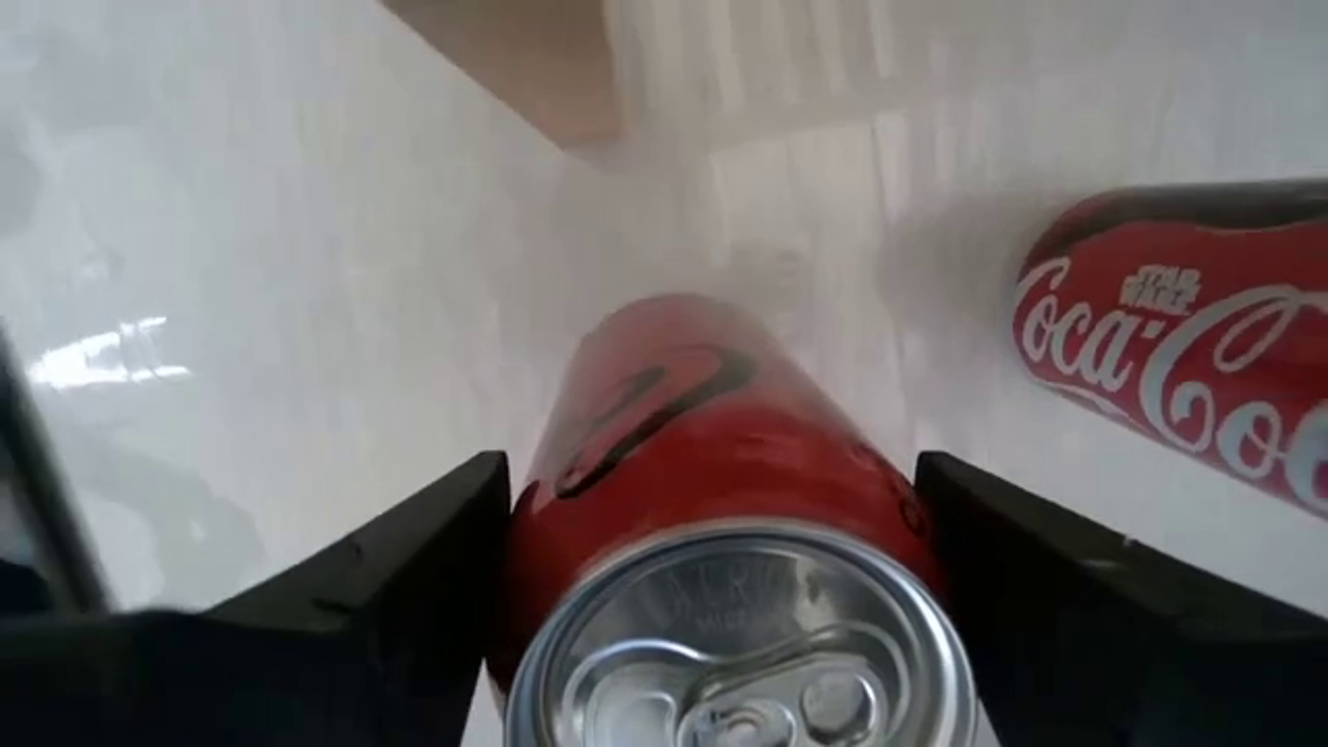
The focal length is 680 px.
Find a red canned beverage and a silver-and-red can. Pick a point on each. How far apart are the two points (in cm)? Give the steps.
Red canned beverage: at (1173, 279), depth ≈ 14.1 cm
Silver-and-red can: at (727, 619), depth ≈ 7.6 cm
Difference across the image ≈ 11.1 cm
Depth difference = 14.1 - 7.6 = 6.5 cm
Total distance = √(difference across the image² + depth difference²) = √(11.1² + 6.5²) = 12.9 cm
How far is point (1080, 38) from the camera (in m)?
0.190
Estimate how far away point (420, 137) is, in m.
0.193
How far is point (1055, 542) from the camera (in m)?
0.076
